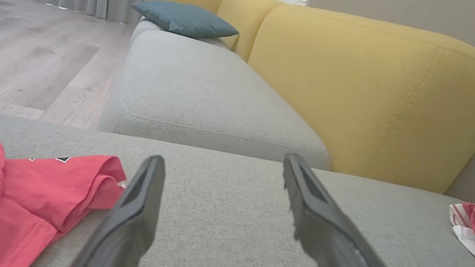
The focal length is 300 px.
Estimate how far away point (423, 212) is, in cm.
50.3
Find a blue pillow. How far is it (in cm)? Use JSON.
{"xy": [185, 20], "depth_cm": 163.8}
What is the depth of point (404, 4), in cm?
111.7
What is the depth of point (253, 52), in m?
1.645
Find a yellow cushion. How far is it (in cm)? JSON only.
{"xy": [391, 88], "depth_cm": 68.9}
